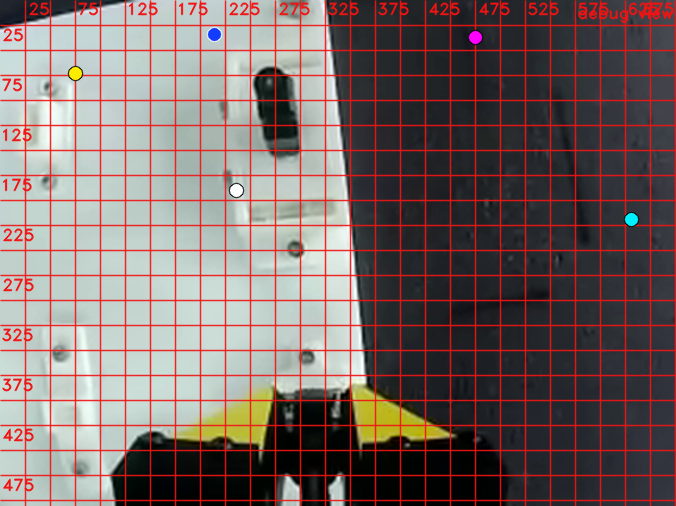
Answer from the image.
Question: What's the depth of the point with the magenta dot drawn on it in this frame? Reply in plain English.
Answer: Looking through the camera, the point with the magenta dot drawn on it is about 16.6cm away.

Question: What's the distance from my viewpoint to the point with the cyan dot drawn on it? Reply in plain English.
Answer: From the viewpoint of this photo, the point with the cyan dot drawn on it is 16.9cm away.

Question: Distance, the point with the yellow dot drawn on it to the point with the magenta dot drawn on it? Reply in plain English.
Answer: A straight line from the point with the yellow dot drawn on it to the point with the magenta dot drawn on it would be 14.1cm long.

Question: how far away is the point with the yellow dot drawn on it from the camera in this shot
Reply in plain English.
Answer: The camera's distance to the point with the yellow dot drawn on it comes out to 14.6cm.

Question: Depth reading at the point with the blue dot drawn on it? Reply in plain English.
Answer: The estimated depth of the point with the blue dot drawn on it from the camera is 15.0cm.

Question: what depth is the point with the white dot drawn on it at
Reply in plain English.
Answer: The camera's distance to the point with the white dot drawn on it comes out to 13.1cm.

